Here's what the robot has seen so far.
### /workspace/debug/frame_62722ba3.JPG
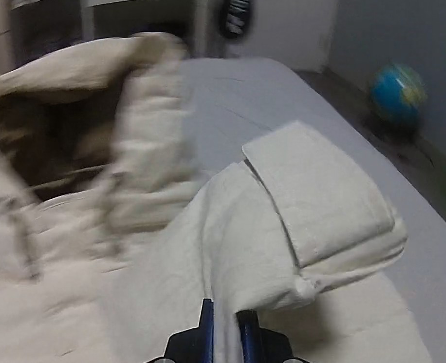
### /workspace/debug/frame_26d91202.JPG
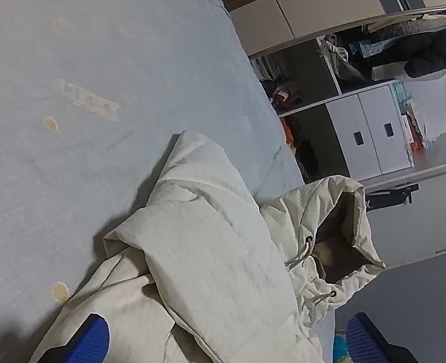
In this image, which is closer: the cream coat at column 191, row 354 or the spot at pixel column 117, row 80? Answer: Comparing how far the cream coat at column 191, row 354 and the spot at pixel column 117, row 80 are from the camera, the nearer is the cream coat at column 191, row 354.
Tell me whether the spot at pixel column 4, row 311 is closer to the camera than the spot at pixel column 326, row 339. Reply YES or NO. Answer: YES
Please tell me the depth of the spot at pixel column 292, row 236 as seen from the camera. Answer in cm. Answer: The estimated depth of the spot at pixel column 292, row 236 from the camera is 47 centimeters.
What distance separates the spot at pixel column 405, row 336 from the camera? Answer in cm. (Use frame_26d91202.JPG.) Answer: As far as I can tell, the spot at pixel column 405, row 336 is 161 centimeters from the camera.
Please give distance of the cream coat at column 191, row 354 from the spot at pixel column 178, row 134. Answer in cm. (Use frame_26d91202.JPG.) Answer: Straight-line distance, the cream coat at column 191, row 354 to the spot at pixel column 178, row 134: 26 centimeters.
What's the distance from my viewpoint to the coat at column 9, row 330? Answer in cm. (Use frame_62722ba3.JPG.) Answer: The range from the camera to the coat at column 9, row 330 is 19 centimeters.
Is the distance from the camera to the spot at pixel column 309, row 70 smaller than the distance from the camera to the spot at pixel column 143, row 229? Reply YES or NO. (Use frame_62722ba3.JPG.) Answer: NO
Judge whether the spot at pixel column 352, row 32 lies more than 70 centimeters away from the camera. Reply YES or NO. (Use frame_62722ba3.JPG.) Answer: YES
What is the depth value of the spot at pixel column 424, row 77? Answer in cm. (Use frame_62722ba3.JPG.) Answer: The spot at pixel column 424, row 77 is at a depth of 128 centimeters.
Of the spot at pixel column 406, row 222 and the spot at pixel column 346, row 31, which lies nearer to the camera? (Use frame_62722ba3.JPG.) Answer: When the spot at pixel column 406, row 222 and the spot at pixel column 346, row 31 are compared by distance to the camera, the closer is the spot at pixel column 406, row 222.
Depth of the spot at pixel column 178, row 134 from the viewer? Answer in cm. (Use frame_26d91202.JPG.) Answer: The camera is separated from the spot at pixel column 178, row 134 by 38 centimeters.
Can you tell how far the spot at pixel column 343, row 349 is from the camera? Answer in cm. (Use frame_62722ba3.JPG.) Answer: The distance between the camera and the spot at pixel column 343, row 349 comes out to 17 centimeters.
